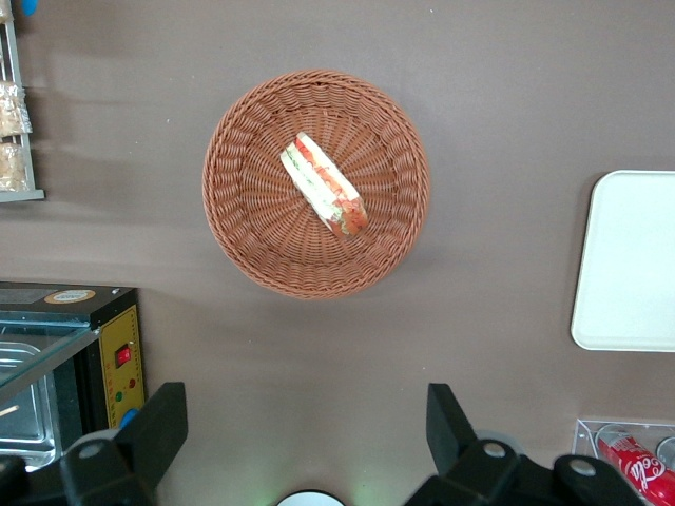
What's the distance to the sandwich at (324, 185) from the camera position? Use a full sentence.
Along the camera's viewing axis, the sandwich at (324, 185) is 481 mm out.

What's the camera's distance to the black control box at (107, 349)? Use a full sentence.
The range from the camera to the black control box at (107, 349) is 547 mm.

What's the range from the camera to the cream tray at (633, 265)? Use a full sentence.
From the lens, the cream tray at (633, 265) is about 587 mm away.

